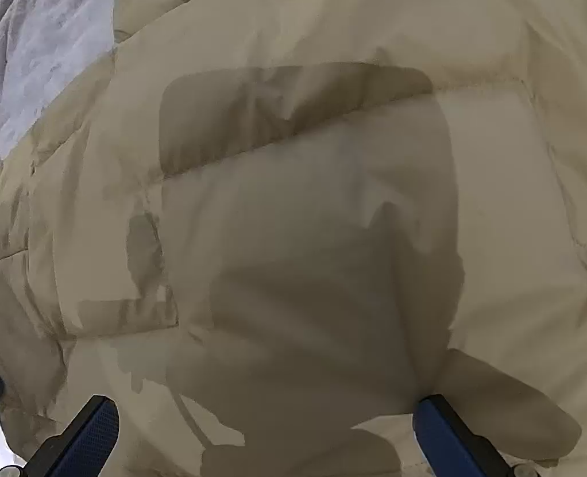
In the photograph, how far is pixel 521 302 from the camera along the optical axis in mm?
94

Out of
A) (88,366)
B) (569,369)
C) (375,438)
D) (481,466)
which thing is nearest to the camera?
(481,466)

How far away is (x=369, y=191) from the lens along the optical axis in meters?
0.113

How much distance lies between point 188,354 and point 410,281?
9.4 centimetres

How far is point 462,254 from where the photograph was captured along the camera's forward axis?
0.103 metres

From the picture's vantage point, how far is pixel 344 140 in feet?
0.391

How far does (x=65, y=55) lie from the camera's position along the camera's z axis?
11.42 inches

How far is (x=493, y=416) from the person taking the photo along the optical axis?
9.8 centimetres

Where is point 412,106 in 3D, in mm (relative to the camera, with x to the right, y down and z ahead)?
(40, -46, 112)

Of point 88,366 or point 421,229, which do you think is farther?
point 88,366

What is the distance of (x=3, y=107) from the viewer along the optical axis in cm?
35.9

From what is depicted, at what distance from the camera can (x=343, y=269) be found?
11.6 cm

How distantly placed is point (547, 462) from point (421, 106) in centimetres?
13.3

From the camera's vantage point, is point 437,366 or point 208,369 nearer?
point 437,366

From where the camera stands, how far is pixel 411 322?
0.361 feet

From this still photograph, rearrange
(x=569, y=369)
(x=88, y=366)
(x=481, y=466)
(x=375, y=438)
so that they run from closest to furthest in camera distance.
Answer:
(x=481, y=466) < (x=569, y=369) < (x=375, y=438) < (x=88, y=366)

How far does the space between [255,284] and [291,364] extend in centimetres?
3.1

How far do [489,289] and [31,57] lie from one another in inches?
21.55

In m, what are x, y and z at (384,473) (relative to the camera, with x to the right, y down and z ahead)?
(0.036, 0.087, 0.111)

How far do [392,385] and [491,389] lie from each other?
0.036 m

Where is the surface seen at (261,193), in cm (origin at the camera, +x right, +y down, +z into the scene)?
(-1.1, -1.6, 12.6)

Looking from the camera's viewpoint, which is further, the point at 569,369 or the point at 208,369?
the point at 208,369

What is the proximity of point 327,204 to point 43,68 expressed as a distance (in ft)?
1.340
